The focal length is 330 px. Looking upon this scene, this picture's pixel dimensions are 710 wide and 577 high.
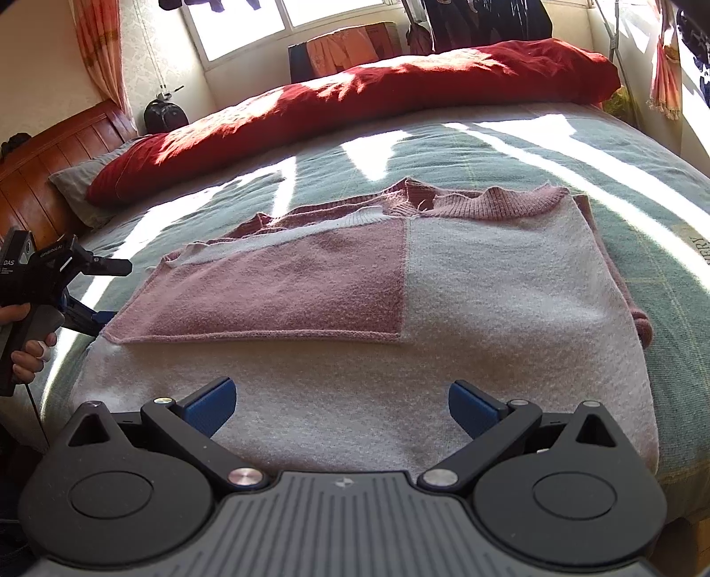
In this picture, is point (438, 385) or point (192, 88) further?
point (192, 88)

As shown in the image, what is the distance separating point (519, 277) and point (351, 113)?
0.691m

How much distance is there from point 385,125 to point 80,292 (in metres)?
0.739

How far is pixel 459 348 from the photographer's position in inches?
6.74

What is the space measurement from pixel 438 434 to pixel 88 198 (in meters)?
1.485

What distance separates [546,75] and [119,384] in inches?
39.71

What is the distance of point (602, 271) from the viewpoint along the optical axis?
0.158 m

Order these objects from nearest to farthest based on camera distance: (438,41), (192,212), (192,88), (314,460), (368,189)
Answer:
(314,460) < (368,189) < (192,212) < (438,41) < (192,88)

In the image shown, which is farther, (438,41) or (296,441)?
(438,41)

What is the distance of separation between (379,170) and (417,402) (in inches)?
14.31

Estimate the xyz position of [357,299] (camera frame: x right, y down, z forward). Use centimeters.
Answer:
(0.9, -0.3, 21.0)

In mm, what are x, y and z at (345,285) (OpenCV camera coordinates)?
(1, -13, 222)

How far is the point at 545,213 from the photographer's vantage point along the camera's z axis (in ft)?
0.741

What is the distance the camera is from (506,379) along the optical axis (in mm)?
153

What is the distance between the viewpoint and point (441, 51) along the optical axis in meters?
1.182

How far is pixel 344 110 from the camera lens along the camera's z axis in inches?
27.93

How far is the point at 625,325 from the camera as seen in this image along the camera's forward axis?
0.427 feet

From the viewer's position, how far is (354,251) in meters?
0.251

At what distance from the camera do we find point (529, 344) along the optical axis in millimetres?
157

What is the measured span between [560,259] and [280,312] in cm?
19.9

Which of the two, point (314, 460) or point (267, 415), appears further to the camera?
point (267, 415)

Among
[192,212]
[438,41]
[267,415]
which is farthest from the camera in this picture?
[438,41]

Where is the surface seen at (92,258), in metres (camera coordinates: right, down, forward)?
(-0.251, -0.046, 0.258)
